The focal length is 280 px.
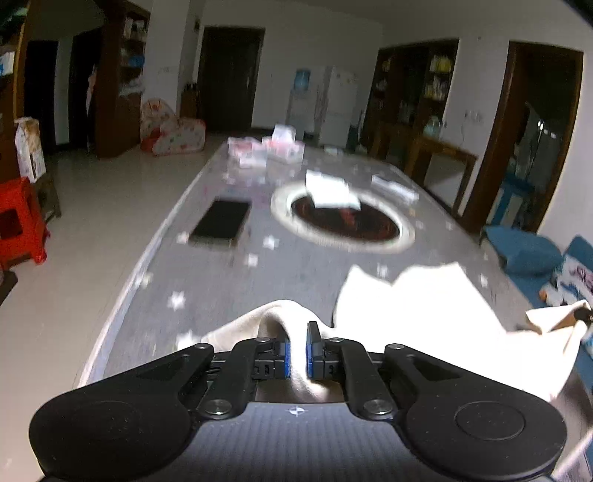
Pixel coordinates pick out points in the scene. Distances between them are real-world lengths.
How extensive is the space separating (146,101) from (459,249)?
168.93 inches

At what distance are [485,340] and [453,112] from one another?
304.7 centimetres

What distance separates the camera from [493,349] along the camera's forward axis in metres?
0.290

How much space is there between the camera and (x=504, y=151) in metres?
1.889

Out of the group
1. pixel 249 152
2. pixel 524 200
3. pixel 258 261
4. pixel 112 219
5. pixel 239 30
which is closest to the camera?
pixel 258 261

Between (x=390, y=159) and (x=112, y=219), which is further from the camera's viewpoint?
(x=390, y=159)

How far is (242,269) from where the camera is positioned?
0.374 m

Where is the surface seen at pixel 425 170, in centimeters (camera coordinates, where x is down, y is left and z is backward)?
(-109.5, -154.7, -296.3)

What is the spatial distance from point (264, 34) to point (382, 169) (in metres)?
4.369

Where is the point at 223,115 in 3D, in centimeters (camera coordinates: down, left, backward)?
(-254.6, 130.9, -423.0)

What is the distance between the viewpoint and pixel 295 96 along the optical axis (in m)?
4.199

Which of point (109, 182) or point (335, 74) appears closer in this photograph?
point (109, 182)

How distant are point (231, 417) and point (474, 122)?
303.2 cm

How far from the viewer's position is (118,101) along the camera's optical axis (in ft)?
8.393

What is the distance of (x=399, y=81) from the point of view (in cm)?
357.2

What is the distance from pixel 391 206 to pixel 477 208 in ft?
7.210

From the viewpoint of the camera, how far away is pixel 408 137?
6.802 feet

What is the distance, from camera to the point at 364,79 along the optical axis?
410.6 cm

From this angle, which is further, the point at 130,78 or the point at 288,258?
the point at 130,78

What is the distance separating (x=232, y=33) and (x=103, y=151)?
289.6 centimetres

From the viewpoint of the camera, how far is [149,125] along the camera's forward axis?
328.1cm

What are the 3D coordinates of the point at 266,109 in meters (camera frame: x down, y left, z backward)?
(-2.651, 0.556, -4.313)

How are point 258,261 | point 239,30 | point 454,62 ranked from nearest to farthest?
point 258,261 < point 454,62 < point 239,30
